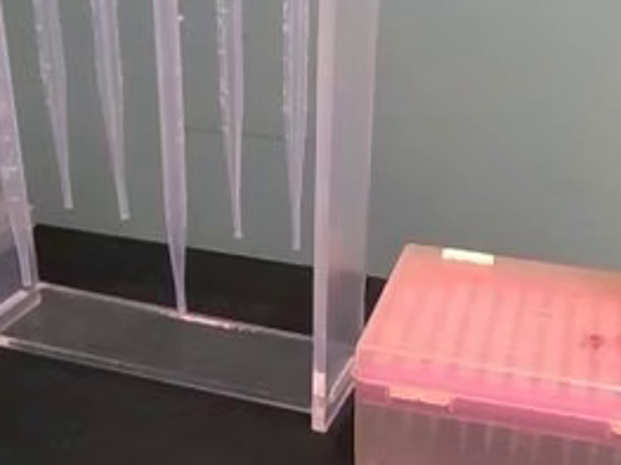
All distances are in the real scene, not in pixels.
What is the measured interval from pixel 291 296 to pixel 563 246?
39.9 cm

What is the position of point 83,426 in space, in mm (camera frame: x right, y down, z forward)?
(-82, 71, 340)

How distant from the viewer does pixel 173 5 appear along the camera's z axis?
1.037 ft

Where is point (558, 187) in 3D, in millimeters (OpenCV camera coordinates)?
(200, -36, 741)

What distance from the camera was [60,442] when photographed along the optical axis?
33.2cm

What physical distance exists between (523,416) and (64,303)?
0.700ft

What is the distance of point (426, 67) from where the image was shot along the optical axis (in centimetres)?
72.2

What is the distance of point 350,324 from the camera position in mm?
355

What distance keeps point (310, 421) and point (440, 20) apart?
0.436 m

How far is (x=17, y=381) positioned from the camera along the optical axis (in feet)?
1.196

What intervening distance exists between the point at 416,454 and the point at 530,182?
0.476m

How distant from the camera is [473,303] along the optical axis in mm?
325

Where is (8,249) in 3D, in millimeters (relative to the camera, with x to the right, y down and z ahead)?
(-122, 7, 388)

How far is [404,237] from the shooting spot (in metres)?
0.796

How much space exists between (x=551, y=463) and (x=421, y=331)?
60 mm

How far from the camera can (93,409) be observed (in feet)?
1.145

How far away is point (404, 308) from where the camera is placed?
1.054ft
